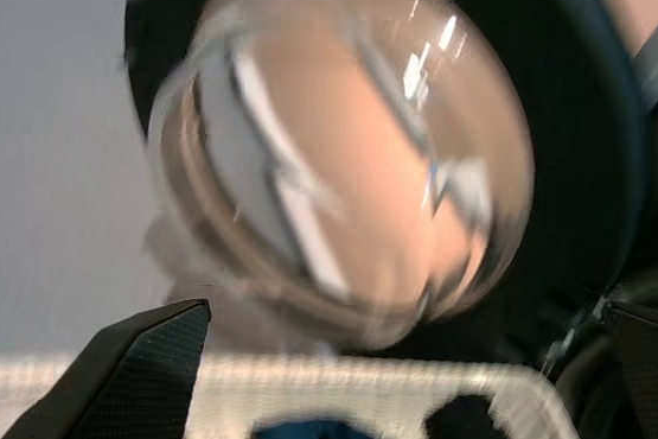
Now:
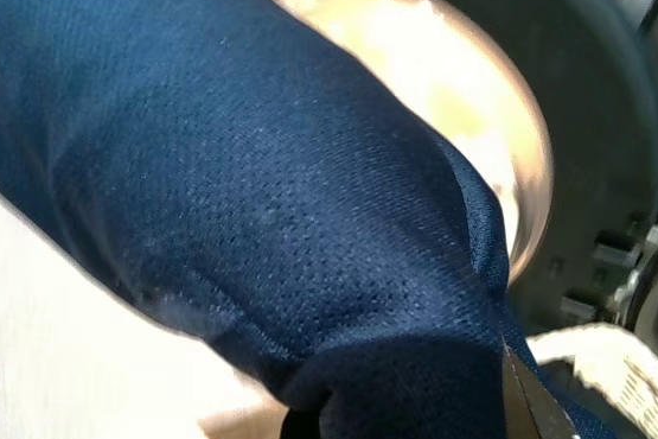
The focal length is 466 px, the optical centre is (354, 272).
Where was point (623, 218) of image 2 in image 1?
[577, 285]
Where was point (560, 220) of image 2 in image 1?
[522, 268]
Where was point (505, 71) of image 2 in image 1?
[517, 116]
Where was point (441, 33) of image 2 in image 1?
[469, 59]
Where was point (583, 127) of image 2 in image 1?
[571, 192]
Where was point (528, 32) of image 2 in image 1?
[550, 87]
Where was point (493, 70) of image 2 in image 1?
[507, 111]
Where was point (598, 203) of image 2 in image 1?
[561, 264]
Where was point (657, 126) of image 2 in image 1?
[635, 212]
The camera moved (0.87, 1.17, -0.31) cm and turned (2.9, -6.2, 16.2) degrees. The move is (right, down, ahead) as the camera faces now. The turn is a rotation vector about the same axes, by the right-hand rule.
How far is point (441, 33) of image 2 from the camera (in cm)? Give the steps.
In image 1: (469, 59)
Lens distortion: small
Corrected for the turn = (469, 59) rotated by (-2.9, 6.2, -16.2) degrees = (458, 51)
Shift in y = 51 - 33 = 18 px
Pixels from centre = 51 - 272 = -221 px
Depth = (focal length * move down - pixels from centre * move ahead) / shift = (466 * 1.17 - (-221) * (-0.31)) / 18 = (545.22 - 68.51) / 18 = 476.71 / 18 = 26.5 cm
